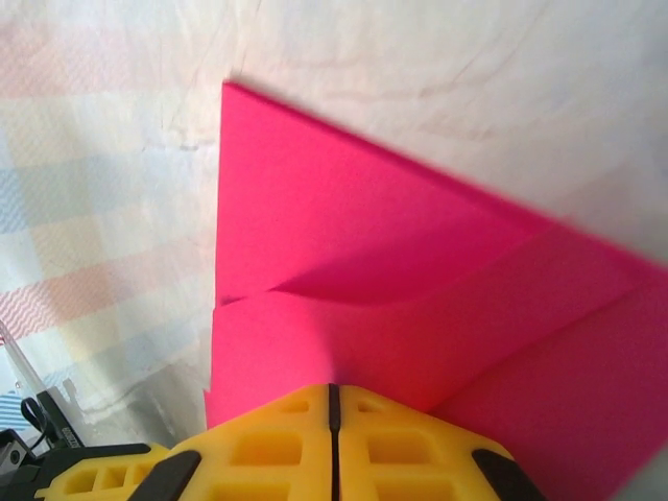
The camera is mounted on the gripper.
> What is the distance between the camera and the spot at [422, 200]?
Roughly 6.4 cm.
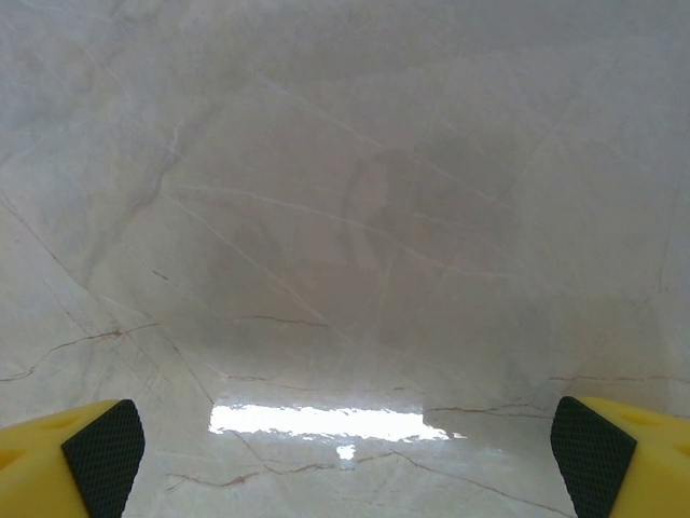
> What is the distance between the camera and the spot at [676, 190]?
Roughly 8.2 cm.
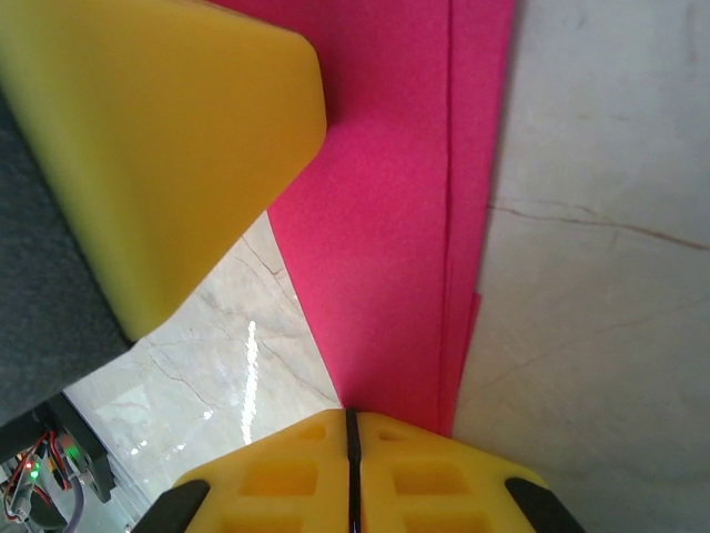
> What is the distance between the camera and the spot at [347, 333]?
Roughly 8.2 cm.
